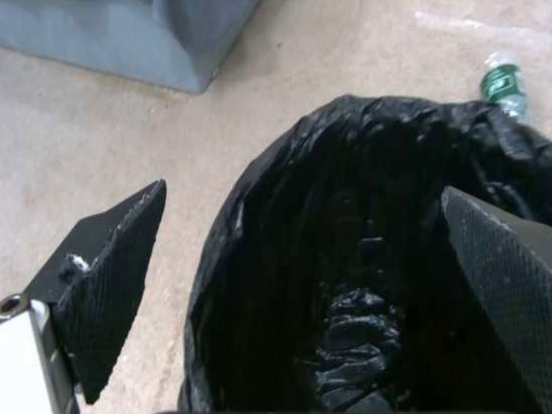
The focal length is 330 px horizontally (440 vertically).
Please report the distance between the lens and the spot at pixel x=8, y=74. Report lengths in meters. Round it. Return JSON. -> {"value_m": 0.86}
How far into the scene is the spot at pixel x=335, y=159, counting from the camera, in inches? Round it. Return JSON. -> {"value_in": 11}
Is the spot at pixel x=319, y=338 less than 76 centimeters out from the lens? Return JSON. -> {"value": true}
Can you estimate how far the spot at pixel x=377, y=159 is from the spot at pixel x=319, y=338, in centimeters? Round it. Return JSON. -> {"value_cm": 23}
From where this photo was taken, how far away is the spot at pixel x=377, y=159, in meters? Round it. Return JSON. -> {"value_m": 0.28}
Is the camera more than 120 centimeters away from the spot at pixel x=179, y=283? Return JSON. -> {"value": false}
